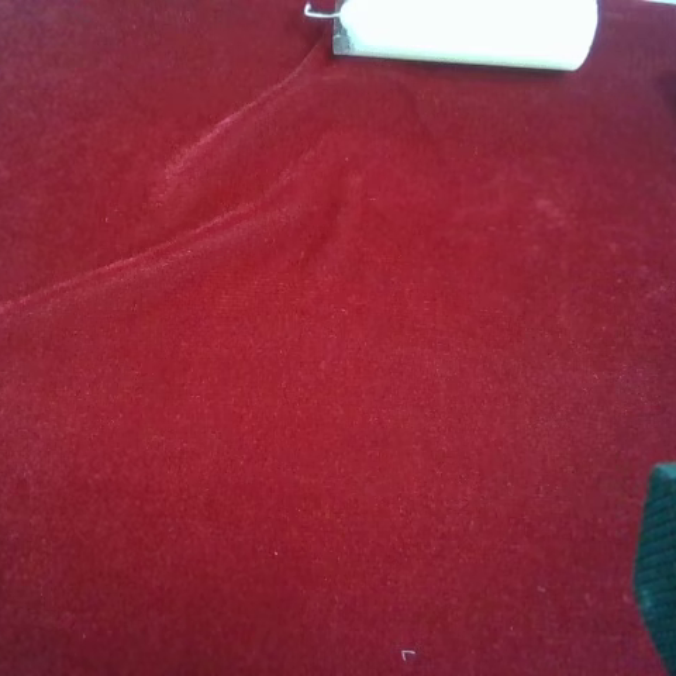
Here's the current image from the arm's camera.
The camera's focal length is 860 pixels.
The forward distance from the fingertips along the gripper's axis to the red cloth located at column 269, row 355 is 0.283 m.
